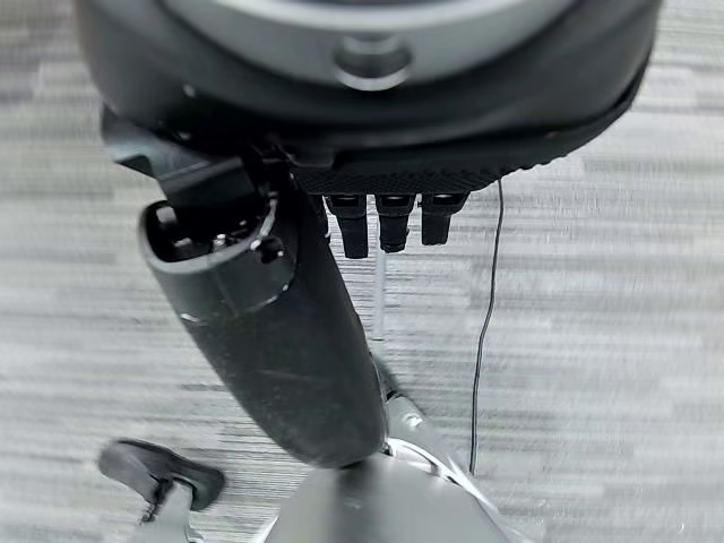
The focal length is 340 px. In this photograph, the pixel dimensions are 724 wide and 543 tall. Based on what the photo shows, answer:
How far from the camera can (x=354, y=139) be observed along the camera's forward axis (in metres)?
0.058

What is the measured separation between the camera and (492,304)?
2.006ft

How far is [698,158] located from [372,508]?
2.541ft

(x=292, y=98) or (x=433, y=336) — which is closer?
(x=292, y=98)

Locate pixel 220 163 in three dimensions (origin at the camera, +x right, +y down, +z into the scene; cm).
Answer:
(-2.4, -2.1, 6.0)

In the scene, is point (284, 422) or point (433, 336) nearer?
point (284, 422)

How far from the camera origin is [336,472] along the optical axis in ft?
0.680

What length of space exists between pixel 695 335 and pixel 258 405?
2.499 ft

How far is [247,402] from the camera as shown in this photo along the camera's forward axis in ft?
0.302

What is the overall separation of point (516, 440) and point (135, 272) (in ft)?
2.560

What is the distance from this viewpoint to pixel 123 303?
2.265ft

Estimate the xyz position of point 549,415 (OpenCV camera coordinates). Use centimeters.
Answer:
(32.2, 22.7, 59.3)

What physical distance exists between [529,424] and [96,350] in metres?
0.826

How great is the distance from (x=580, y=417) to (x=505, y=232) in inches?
13.40

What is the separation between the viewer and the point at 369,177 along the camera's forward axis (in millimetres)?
74

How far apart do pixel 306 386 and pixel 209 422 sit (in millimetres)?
662

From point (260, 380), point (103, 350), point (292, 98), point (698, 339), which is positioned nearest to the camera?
point (292, 98)

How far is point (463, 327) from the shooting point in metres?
0.614

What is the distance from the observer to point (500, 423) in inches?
23.58

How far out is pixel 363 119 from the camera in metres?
0.053

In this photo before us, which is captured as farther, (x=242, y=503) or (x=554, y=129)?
(x=242, y=503)

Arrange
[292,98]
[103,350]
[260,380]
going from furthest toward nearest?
[103,350] → [260,380] → [292,98]

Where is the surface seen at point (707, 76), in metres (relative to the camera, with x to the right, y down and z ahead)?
(0.608, -0.361, 0.594)
